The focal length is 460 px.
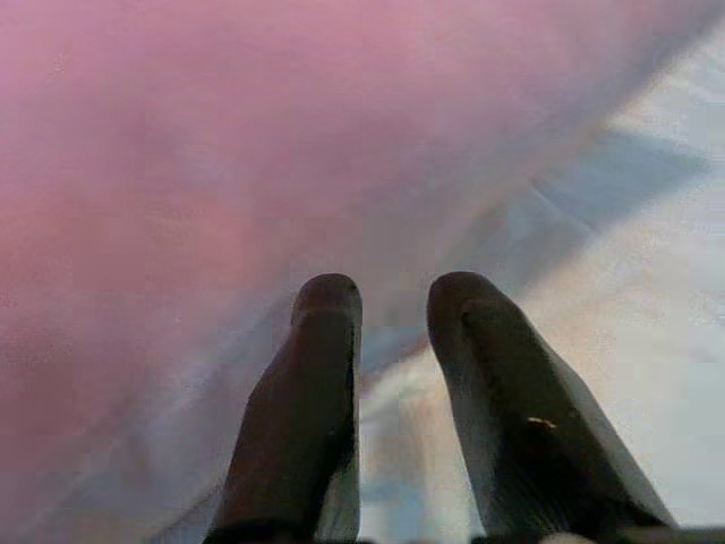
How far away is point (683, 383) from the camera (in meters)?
0.174

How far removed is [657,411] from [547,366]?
0.135 metres

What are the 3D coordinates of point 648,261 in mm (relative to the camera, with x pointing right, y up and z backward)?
(135, 5, -214)

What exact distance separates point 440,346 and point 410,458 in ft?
0.264

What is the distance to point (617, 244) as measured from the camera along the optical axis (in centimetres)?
22.2

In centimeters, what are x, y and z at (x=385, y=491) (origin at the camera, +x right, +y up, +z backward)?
(0.8, -7.1, -15.1)

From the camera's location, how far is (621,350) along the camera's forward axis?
0.607 ft

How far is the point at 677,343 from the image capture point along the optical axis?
0.185 m

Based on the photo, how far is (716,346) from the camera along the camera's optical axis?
183 millimetres

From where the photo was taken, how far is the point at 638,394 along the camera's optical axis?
0.565 feet

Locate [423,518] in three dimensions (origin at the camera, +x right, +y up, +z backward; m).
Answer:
(0.020, -0.078, -0.147)

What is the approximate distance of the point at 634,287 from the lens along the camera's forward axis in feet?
0.673

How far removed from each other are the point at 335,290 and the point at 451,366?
1.06 inches

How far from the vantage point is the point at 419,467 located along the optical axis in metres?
0.156

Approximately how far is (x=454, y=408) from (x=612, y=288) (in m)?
0.151

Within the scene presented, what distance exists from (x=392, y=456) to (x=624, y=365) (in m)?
0.099

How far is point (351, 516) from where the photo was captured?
2.78 inches
